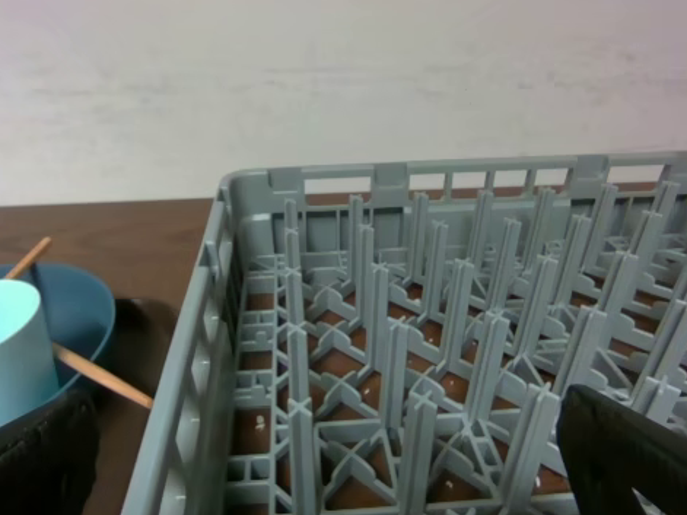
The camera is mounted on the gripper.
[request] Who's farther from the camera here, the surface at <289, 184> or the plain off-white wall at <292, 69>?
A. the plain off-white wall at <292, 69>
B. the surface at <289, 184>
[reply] A
